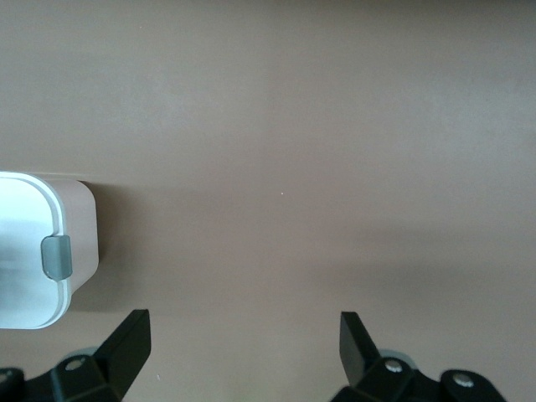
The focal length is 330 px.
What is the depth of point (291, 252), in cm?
61.4
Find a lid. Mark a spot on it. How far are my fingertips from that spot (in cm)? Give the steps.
Where the fingertips would meet: at (248, 320), depth ≈ 16.4 cm
Lid: at (36, 270), depth ≈ 46.1 cm
Forward = object depth - fingertip depth = 46.1 - 16.4 = 29.7 cm
Right of the fingertips ≈ -32.5 cm
Down from the fingertips ≈ 3.8 cm
Total distance = √(forward² + right² + down²) = √(29.7² + (-32.5)² + 3.8²) = 44.2 cm
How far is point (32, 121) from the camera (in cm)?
58.5
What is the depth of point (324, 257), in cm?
61.4
